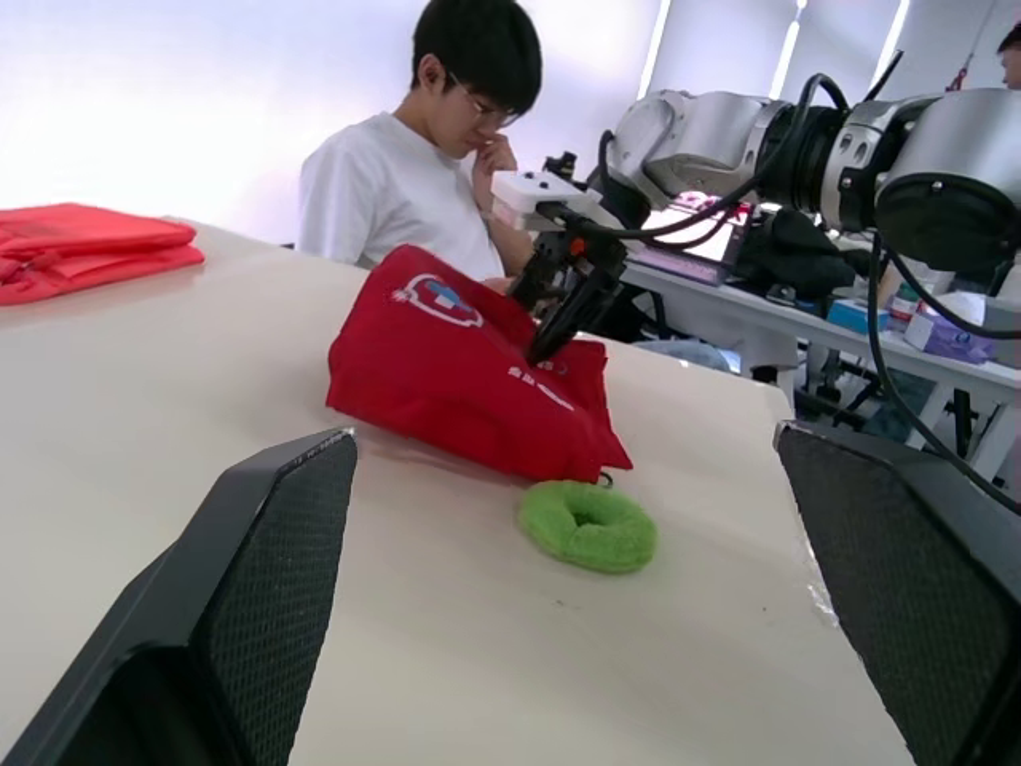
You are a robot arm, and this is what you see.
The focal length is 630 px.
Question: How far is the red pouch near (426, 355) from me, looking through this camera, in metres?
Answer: The depth is 0.37 m.

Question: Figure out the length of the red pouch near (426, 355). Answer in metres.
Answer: Best guess, 0.18 m.

